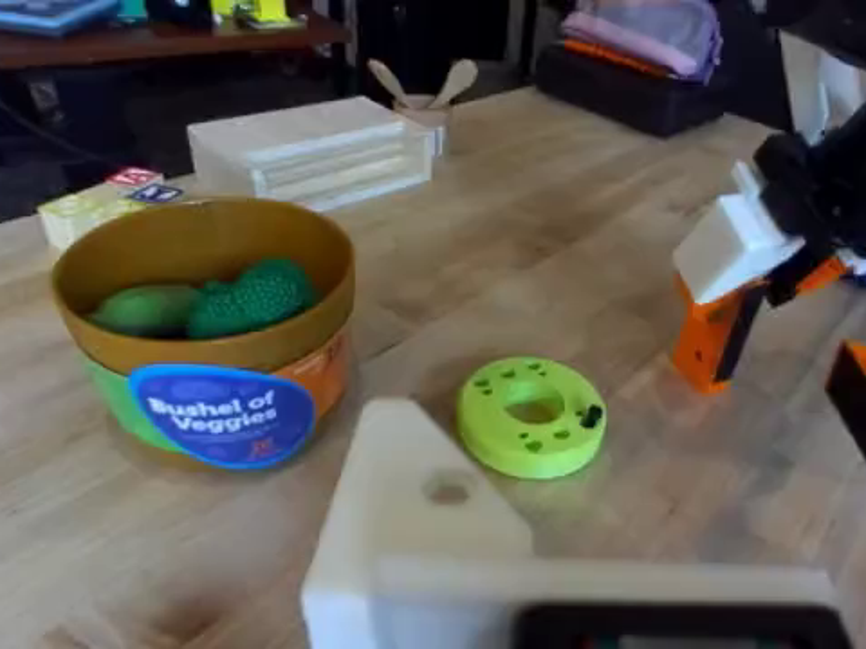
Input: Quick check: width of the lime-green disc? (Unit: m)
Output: 0.085 meters
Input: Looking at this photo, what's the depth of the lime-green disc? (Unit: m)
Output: 0.405 meters
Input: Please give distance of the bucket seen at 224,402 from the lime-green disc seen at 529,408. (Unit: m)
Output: 0.174 meters
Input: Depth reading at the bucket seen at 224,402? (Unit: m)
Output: 0.302 meters
